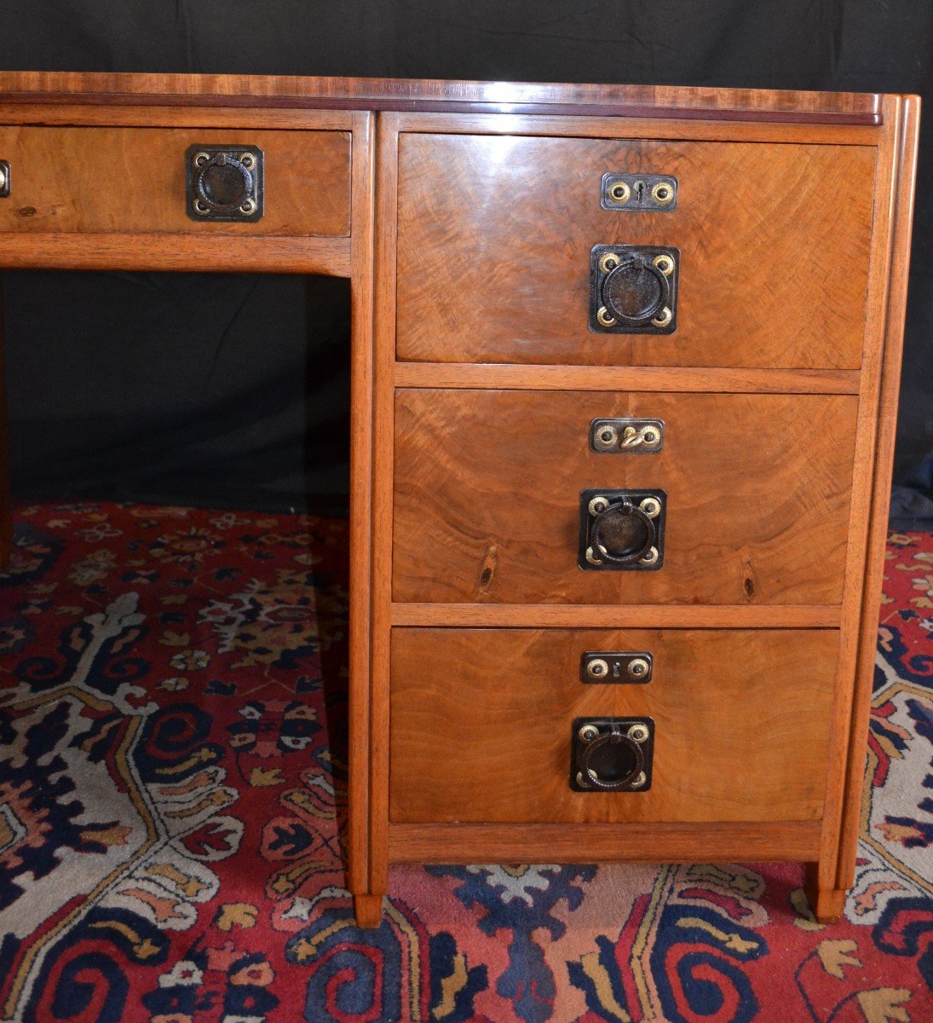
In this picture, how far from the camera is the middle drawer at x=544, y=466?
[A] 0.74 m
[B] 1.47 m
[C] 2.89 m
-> B
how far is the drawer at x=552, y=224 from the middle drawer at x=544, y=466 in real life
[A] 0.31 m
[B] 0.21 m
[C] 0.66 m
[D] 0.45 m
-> B
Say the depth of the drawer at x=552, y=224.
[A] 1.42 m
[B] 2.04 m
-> A
